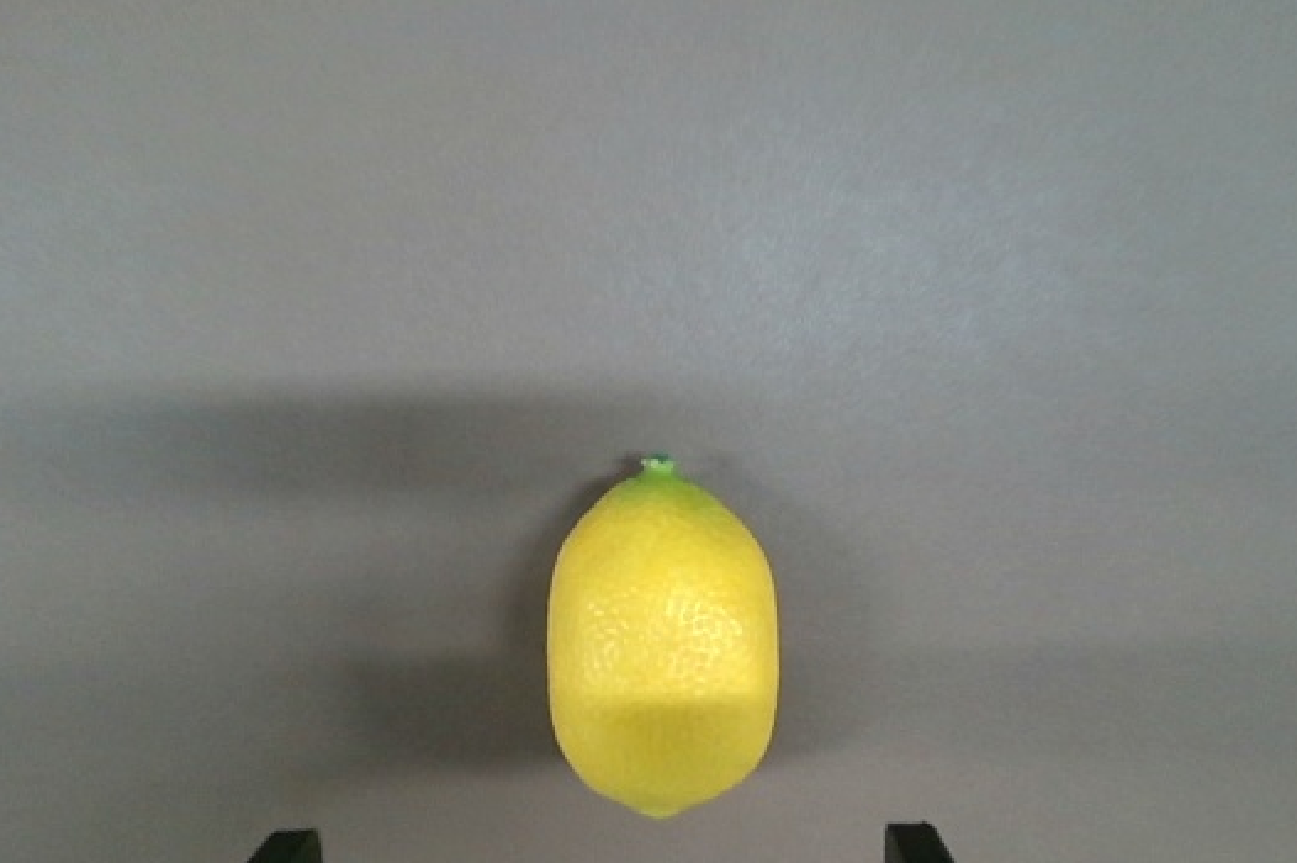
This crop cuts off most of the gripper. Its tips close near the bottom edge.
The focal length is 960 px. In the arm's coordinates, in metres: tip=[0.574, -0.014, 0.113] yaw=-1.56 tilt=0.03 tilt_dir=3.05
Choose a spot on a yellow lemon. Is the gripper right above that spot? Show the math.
Yellow lemon: pixel (659, 597)
Spot straight below the gripper: (620, 713)
Offset right in the picture: about 0.009 m
Offset up in the picture: about 0.027 m
Picture right, in the arm's axes = (cos(yaw), sin(yaw)) = (cos(-1.56), sin(-1.56)) = (0.011, -1.000)
Picture up, in the arm's axes = (-sin(yaw), cos(yaw)) = (1.000, 0.011)
Move = offset right * picture right + offset up * picture up = 0.009 * (0.011, -1.000) + 0.027 * (1.000, 0.011) = (0.027, -0.009) m
Target = tip + move = (0.574, -0.014) + (0.027, -0.009) = (0.601, -0.023) m
Length of the move = sqrt(0.027^2 + (-0.009)^2) = 0.028 m
Lined up (within 0.02 m)? 0.028 >= 0.02, so no
